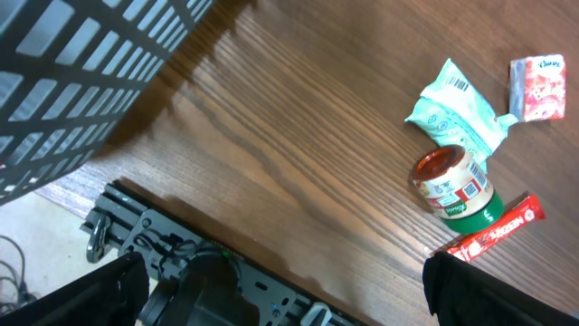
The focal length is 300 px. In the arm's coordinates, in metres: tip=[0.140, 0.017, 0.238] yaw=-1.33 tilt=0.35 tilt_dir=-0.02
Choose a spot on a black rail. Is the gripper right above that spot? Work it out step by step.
Black rail: at (181, 244)
Spot straight below the gripper: (269, 166)
Error right in the picture ≈ -0.098 m
Error up in the picture ≈ -0.084 m
Picture right, in the arm's axes = (cos(yaw), sin(yaw)) = (cos(-1.33), sin(-1.33)) = (0.238, -0.971)
Picture up, in the arm's axes = (-sin(yaw), cos(yaw)) = (0.971, 0.238)
Move = error right × picture right + error up × picture up = -0.098 × (0.238, -0.971) + (-0.084) × (0.971, 0.238) = (-0.105, 0.075) m
New position = tip + move = (0.140, 0.017) + (-0.105, 0.075) = (0.035, 0.092) m
Distance to move = √((-0.105)² + 0.075²) = 0.129 m
Lined up (within 0.02 m)? 0.129 ≥ 0.02, so no
